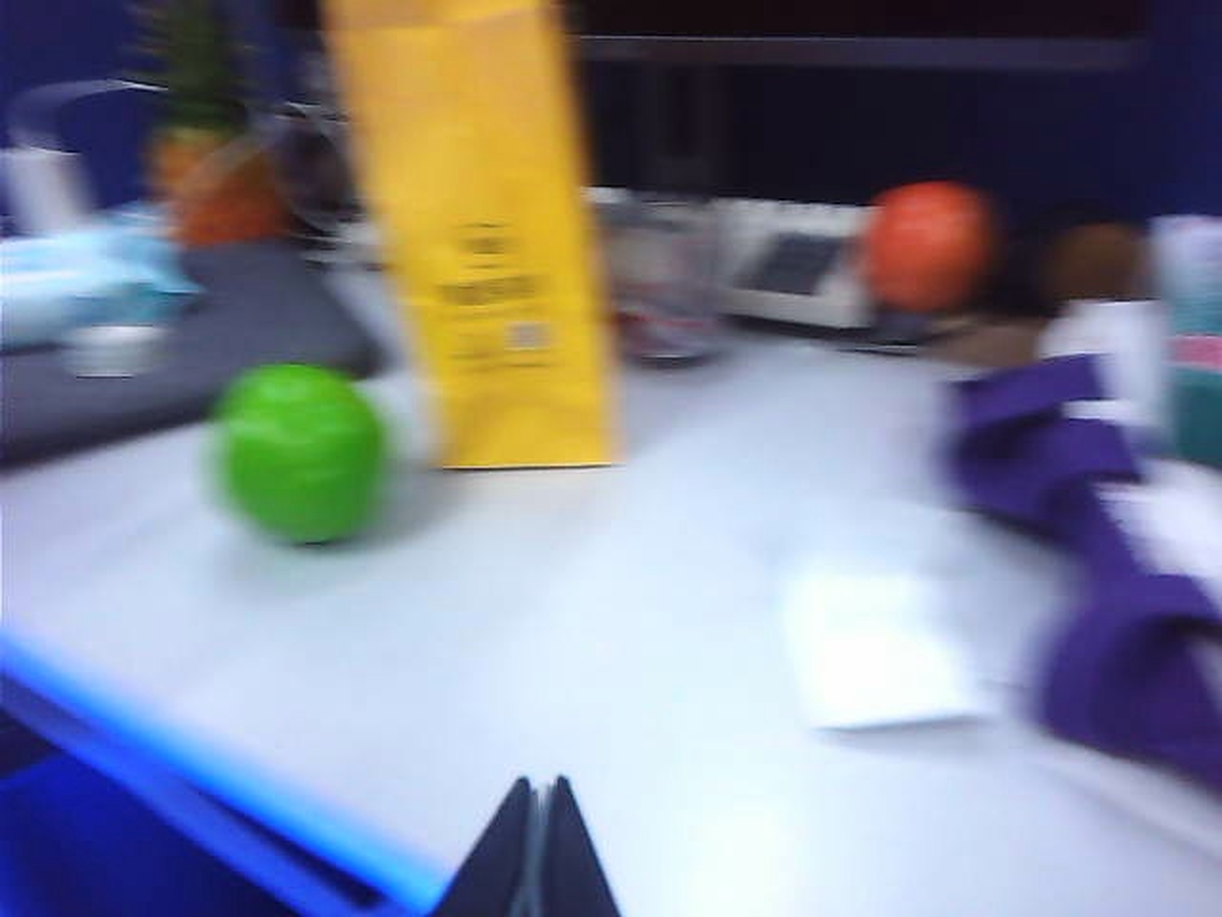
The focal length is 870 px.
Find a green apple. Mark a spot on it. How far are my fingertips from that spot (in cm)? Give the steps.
Where the fingertips would meet: pixel (540, 794), depth ≈ 9.6 cm
Green apple: pixel (302, 440), depth ≈ 37.0 cm
Ahead = object depth - fingertip depth = 37.0 - 9.6 = 27.4 cm
Right of the fingertips ≈ -12.7 cm
Down from the fingertips ≈ -4.4 cm
Total distance = sqrt(ahead^2 + right^2 + down^2) = sqrt(27.4^2 + (-12.7)^2 + (-4.4)^2) = 30.5 cm
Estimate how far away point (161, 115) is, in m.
0.72
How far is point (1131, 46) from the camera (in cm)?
46.5
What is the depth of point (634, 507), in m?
0.43
